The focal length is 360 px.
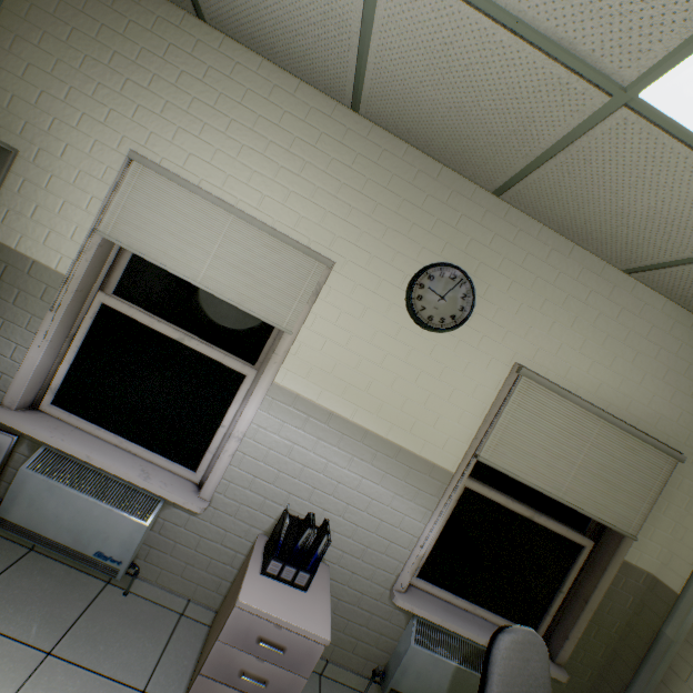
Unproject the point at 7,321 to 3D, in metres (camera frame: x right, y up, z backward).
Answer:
(-2.02, 0.15, -2.13)

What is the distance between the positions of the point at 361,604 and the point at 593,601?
1616 millimetres

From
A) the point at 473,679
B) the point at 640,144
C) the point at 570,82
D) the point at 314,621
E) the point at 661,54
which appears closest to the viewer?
the point at 661,54

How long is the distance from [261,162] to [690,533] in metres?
3.74

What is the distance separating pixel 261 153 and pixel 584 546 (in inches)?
137

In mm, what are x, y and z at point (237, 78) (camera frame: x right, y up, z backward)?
(-651, 1598, -2121)

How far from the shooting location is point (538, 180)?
190cm

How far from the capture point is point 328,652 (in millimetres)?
2382

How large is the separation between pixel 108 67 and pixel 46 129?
51 cm

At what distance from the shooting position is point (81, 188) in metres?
2.11

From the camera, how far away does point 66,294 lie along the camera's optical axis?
6.94 ft

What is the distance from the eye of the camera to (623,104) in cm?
130

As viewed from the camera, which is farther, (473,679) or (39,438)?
(473,679)

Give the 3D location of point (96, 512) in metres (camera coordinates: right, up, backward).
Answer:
(-1.47, -0.98, -2.10)

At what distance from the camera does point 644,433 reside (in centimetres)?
240

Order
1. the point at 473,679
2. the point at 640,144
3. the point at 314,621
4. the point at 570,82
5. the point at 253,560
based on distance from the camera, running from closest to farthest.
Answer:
the point at 570,82 → the point at 640,144 → the point at 314,621 → the point at 253,560 → the point at 473,679

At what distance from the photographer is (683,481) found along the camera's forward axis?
246 cm

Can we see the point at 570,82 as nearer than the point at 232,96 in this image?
Yes

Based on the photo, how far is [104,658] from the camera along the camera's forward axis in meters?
1.86

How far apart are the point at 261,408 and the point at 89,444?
1068 millimetres

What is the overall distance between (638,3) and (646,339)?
6.72 ft

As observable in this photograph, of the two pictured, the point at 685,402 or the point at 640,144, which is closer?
the point at 640,144

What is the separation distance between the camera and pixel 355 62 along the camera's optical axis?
1.76 m
